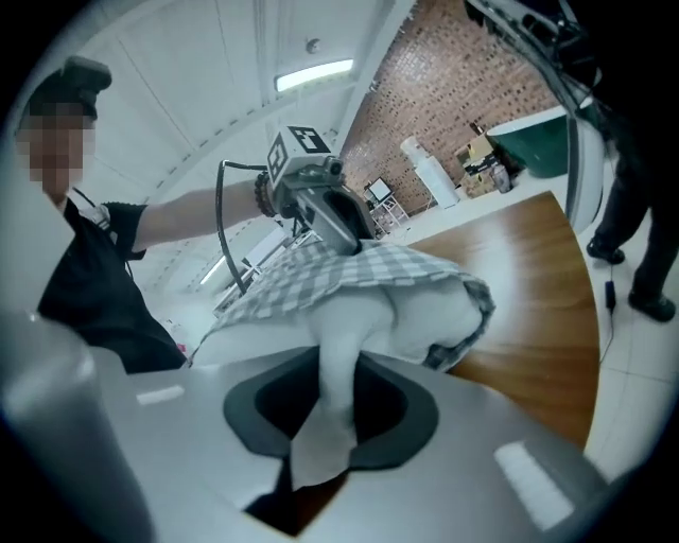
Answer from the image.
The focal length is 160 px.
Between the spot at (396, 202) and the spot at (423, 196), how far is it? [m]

Around 0.76 metres.

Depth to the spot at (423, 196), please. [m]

Close to 2.87 metres.

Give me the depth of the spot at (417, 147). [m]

Roughly 2.18 metres.

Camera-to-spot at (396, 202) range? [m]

Its depth is about 3.53 metres.

